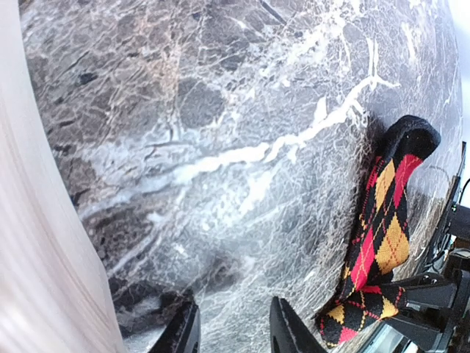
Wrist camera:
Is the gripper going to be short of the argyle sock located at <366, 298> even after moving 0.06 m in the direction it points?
No.

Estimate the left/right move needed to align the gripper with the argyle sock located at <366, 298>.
About 0.100 m right, I think.

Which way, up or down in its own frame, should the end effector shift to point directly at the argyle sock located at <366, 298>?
It's down.

